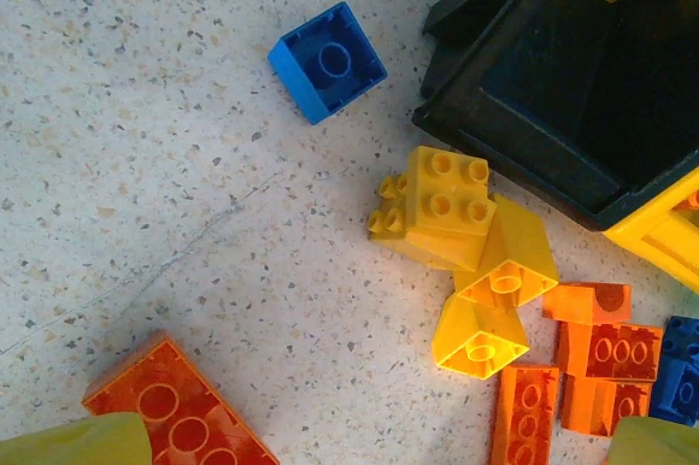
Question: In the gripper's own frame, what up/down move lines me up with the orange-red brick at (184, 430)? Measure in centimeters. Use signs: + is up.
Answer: -4.9

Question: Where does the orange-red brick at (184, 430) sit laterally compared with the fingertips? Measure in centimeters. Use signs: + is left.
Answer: 6.6

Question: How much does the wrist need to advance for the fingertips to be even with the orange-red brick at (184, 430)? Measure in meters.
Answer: 0.048

